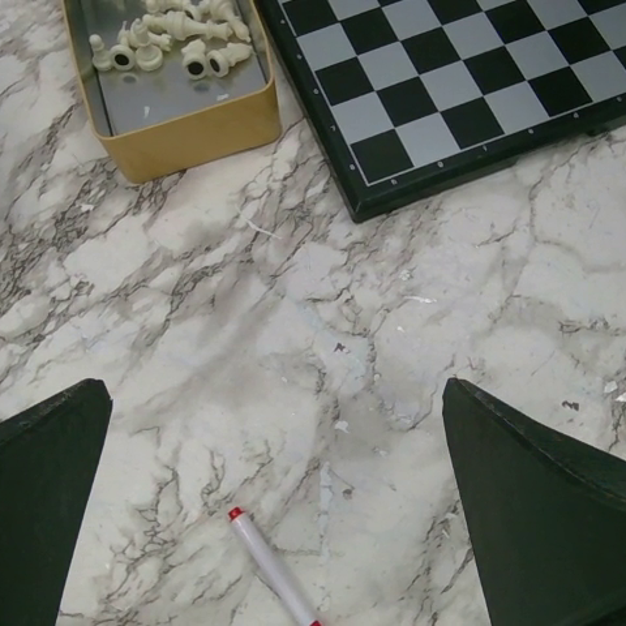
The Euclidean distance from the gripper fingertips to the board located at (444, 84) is 30.2 centimetres.
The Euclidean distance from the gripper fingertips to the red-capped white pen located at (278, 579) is 19.1 centimetres.
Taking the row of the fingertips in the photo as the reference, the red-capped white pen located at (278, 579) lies below it.
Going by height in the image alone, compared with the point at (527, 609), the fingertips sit higher.
